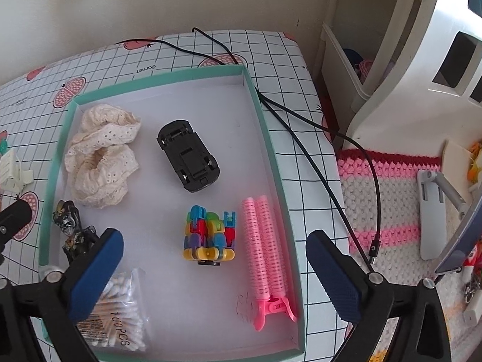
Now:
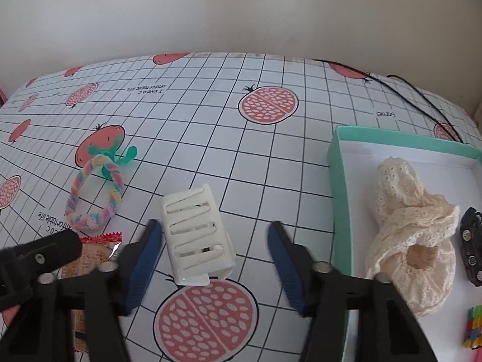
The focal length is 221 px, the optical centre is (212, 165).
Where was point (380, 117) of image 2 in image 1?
[138, 73]
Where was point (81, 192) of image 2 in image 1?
out of view
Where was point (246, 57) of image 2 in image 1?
[72, 60]
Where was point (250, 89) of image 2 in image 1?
[63, 85]
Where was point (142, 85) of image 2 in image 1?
[18, 99]
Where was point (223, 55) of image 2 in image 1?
[61, 62]
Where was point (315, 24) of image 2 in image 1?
[122, 13]
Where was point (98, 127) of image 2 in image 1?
out of view
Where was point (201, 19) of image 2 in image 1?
[53, 36]
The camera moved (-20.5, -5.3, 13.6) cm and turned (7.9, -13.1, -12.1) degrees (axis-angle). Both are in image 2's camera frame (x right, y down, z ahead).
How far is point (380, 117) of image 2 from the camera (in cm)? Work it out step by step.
Match in image 1: (138, 73)
Lens distortion: too large to triangulate
Depth by eye ~ 19.4 cm
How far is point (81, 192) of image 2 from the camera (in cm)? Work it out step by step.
Match in image 1: out of view, so can't triangulate
Depth by eye ~ 19.6 cm
